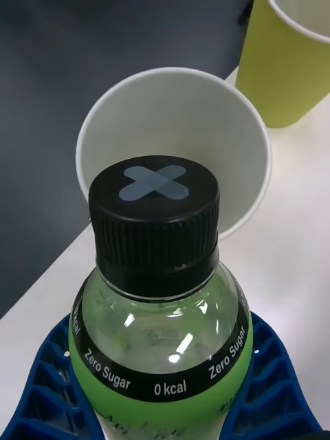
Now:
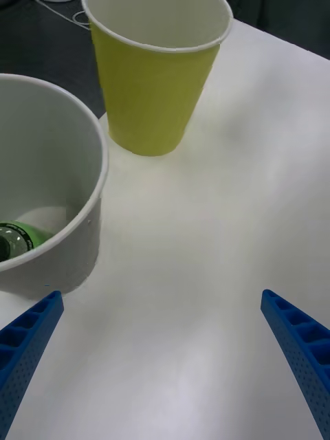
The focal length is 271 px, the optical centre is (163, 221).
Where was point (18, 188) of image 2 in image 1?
[156, 150]
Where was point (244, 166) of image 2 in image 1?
out of view
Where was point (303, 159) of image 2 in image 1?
out of view
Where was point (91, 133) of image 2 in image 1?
[256, 133]
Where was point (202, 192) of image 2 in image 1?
[314, 174]
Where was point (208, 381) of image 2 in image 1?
[283, 339]
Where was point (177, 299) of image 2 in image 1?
[271, 269]
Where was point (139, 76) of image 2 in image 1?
[298, 61]
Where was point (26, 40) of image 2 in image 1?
out of view
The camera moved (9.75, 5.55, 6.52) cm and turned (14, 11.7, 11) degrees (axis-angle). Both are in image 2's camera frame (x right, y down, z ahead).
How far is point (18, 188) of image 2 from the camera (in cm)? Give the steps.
Match in image 1: (156, 150)
Lens distortion: small
With the camera's turn undone = (156, 150) rotated by (-14, -11.7, -11) degrees = (94, 224)
Shift in x = 94 − 18 = 76 px
Pixels from centre = 94 − 163 = -69 px
Depth = (focal length × move right − pixels from centre × move ahead) ÷ shift = (271 × 9.75 − (-69) × 6.52) ÷ 76 = (2642.25 − (-449.88)) ÷ 76 = 3092.13 ÷ 76 = 40.7 cm
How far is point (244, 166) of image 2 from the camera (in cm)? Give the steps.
Match in image 1: out of view, so can't triangulate
Depth ≈ 55.9 cm
